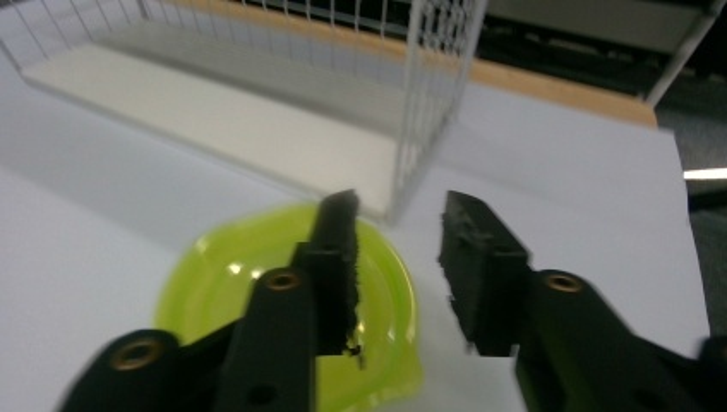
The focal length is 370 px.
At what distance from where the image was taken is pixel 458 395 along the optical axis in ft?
0.614

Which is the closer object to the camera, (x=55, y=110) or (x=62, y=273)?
(x=62, y=273)

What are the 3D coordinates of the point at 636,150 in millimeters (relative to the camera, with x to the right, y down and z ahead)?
(244, -49, 329)

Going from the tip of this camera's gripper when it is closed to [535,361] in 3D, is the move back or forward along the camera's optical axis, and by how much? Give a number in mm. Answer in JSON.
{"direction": "back", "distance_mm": 46}

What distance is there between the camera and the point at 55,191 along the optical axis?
0.900ft

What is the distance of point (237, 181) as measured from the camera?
0.946 feet

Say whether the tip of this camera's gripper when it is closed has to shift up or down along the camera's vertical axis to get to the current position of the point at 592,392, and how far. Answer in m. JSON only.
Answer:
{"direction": "down", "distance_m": 0.017}

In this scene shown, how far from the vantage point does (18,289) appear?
220mm

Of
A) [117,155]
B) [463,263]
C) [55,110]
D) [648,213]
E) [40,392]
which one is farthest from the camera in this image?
[55,110]

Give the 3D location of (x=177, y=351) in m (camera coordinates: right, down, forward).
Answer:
(-0.030, 0.023, 0.059)

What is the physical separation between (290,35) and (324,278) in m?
0.440

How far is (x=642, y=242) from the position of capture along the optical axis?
10.18 inches

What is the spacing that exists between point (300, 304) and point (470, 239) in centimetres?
4.0

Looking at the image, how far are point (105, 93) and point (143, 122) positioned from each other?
0.064 metres

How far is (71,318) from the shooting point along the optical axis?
0.684 feet

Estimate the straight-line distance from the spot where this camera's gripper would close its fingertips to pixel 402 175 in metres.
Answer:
0.165

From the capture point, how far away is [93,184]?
281mm

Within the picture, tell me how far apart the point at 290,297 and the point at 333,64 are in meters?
0.381

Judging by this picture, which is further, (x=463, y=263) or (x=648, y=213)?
(x=648, y=213)

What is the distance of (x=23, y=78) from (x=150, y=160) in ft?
0.620

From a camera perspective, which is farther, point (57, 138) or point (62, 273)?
point (57, 138)

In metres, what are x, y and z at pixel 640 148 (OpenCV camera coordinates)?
(0.249, -0.051, 0.332)

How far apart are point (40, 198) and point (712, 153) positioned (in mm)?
1870

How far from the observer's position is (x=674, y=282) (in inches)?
9.34

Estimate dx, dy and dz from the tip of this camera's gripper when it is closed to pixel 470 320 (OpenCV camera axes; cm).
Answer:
(1.4, 1.8, -3.2)

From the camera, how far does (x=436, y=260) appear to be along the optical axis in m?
0.243

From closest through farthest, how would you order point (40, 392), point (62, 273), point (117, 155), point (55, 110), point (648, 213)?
1. point (40, 392)
2. point (62, 273)
3. point (648, 213)
4. point (117, 155)
5. point (55, 110)
